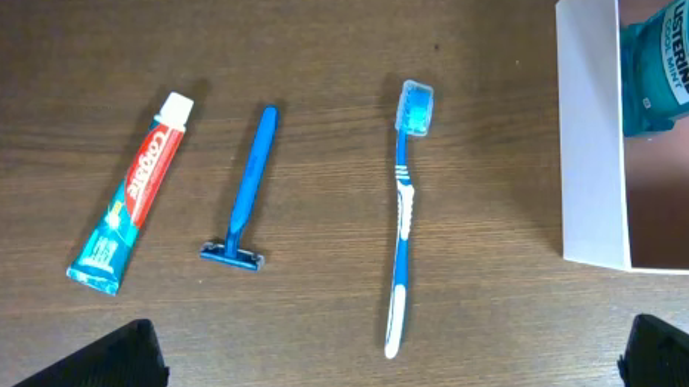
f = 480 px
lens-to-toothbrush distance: 333 millimetres
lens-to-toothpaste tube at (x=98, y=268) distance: 319 millimetres
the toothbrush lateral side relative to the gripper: right
